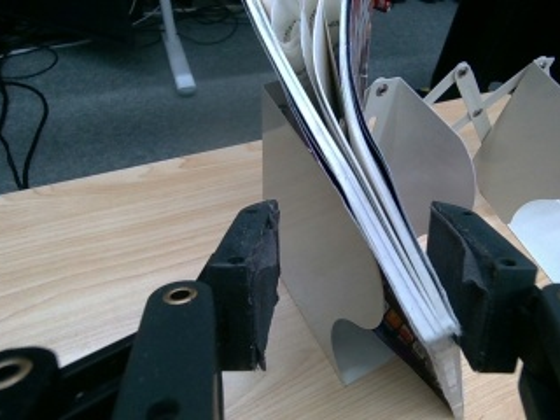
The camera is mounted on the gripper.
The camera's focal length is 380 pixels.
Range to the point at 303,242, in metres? That's 0.241 metres.
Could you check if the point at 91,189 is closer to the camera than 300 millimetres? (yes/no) no
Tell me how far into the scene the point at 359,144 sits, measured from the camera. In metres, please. About 0.091 metres from the camera.
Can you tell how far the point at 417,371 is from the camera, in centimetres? About 28.5 centimetres from the camera.
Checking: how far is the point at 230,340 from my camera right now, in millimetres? Around 78 millimetres.
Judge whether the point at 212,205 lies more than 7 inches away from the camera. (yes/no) yes
